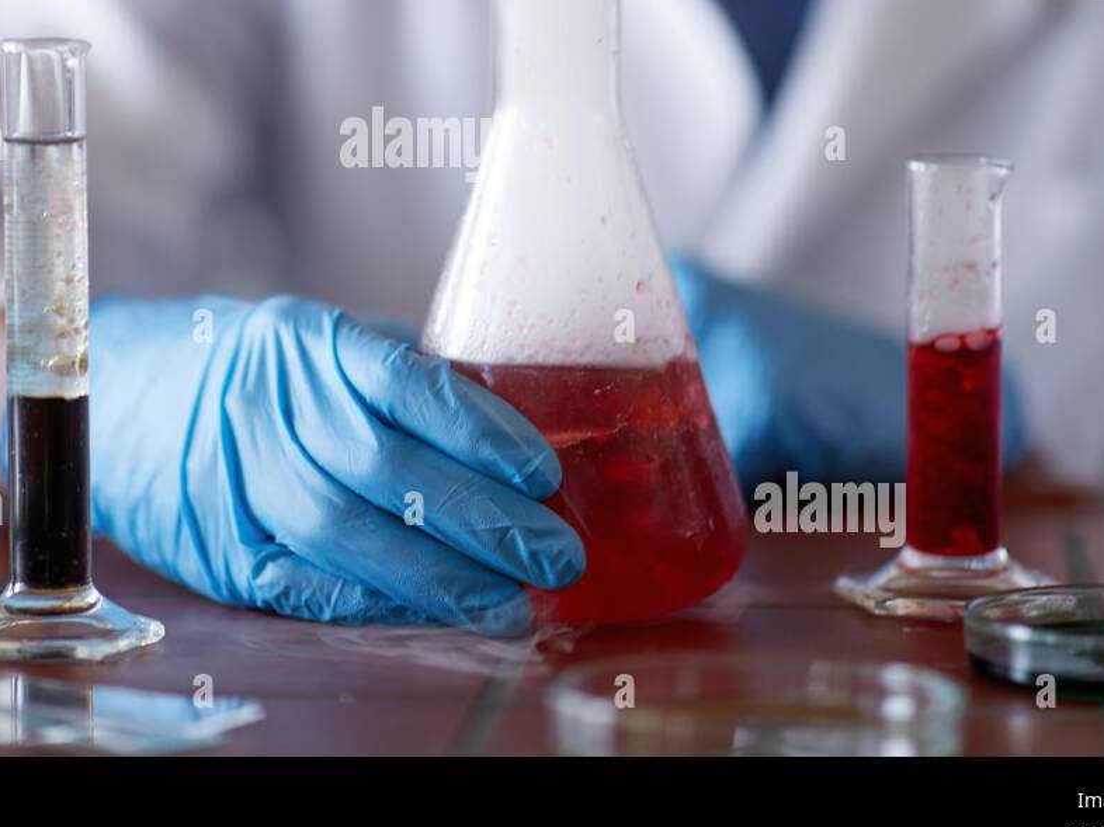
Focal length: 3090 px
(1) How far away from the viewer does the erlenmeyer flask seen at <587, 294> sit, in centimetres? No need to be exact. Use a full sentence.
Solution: The erlenmeyer flask seen at <587, 294> sits 75 centimetres from the camera.
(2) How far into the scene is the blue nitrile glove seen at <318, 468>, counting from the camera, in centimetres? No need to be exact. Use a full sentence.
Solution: The blue nitrile glove seen at <318, 468> has a depth from the camera of 76 centimetres.
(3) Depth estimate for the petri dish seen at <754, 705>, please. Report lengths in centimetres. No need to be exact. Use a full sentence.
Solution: Measured from the camera, the petri dish seen at <754, 705> is 67 centimetres away.
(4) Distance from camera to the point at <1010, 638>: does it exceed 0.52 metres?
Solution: yes
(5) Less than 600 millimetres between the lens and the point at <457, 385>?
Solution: no
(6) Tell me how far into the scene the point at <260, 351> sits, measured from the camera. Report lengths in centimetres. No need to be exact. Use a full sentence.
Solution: The distance between the lens and the point at <260, 351> is 79 centimetres.
